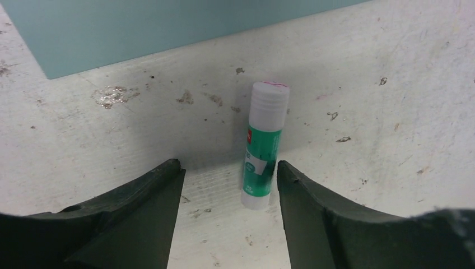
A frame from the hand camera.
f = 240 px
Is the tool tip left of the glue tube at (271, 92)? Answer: yes
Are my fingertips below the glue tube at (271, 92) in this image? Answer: Yes.
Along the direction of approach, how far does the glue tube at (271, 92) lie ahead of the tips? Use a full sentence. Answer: For the fingertips to be even with the glue tube at (271, 92), the arm must advance 1.4 centimeters.
